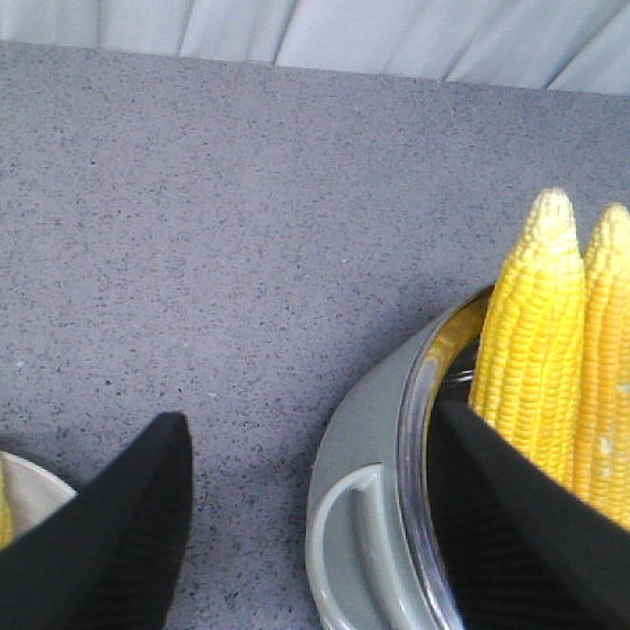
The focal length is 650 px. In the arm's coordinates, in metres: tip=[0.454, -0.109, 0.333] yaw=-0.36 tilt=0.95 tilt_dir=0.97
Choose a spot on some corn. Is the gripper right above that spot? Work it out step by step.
Corn: at (526, 377)
Spot straight below the gripper: (136, 595)
Offset right in the image ≈ 0.146 m
Offset up in the image ≈ 0.080 m
Image right, in the arm's axes = (cos(yaw), sin(yaw)) = (cos(-0.36), sin(-0.36)) = (0.936, -0.352)
Image up, in the arm's axes = (-sin(yaw), cos(yaw)) = (0.352, 0.936)
Move = offset right * image right + offset up * image up = 0.146 * (0.936, -0.352) + 0.080 * (0.352, 0.936) = (0.165, 0.023) m
New position = tip + move = (0.454, -0.109) + (0.165, 0.023) = (0.619, -0.086) m
Distance to move = sqrt(0.165^2 + 0.023^2) = 0.167 m
Lined up (within 0.02 m)? 0.167 >= 0.02, so no
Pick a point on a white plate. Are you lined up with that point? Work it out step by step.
White plate: at (37, 491)
Spot straight below the gripper: (136, 595)
Offset right in the image ≈ -0.055 m
Offset up in the image ≈ 0.041 m
Image right, in the arm's axes = (cos(yaw), sin(yaw)) = (cos(-0.36), sin(-0.36)) = (0.936, -0.352)
Image up, in the arm's axes = (-sin(yaw), cos(yaw)) = (0.352, 0.936)
Move = offset right * image right + offset up * image up = -0.055 * (0.936, -0.352) + 0.041 * (0.352, 0.936) = (-0.037, 0.058) m
New position = tip + move = (0.454, -0.109) + (-0.037, 0.058) = (0.417, -0.051) m
Distance to move = sqrt((-0.037)^2 + 0.058^2) = 0.069 m
Lined up (within 0.02 m)? 0.069 >= 0.02, so no
